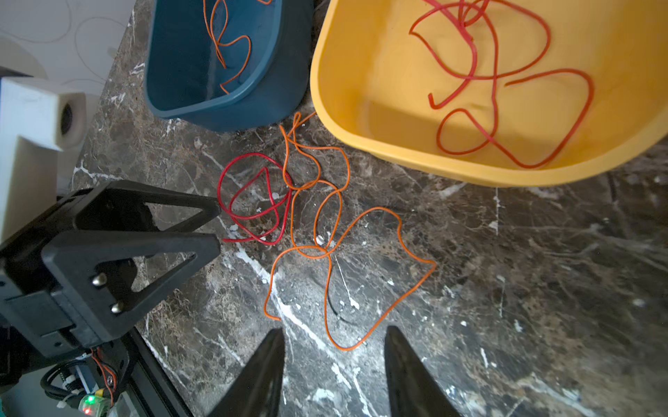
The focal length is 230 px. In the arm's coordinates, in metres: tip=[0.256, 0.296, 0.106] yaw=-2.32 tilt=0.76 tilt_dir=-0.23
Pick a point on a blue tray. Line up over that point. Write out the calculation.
Blue tray: at (186, 73)
Where the gripper would land: (382, 297)
Offset right in the image ≈ -0.199 m
Offset up in the image ≈ 0.214 m
Image right, in the arm's axes = (cos(yaw), sin(yaw)) = (cos(-2.32), sin(-2.32)) = (-0.681, -0.732)
Image up, in the arm's axes = (-sin(yaw), cos(yaw)) = (0.732, -0.681)
Move = offset right × image right + offset up × image up = -0.199 × (-0.681, -0.732) + 0.214 × (0.732, -0.681) = (0.292, 0.000) m
Goal = tip + move = (0.256, 0.296) + (0.292, 0.000) = (0.548, 0.296) m
Length of the move = √(0.292² + 0.000²) = 0.292 m
Lined up already (within 0.02 m)? 0.292 ≥ 0.02, so no
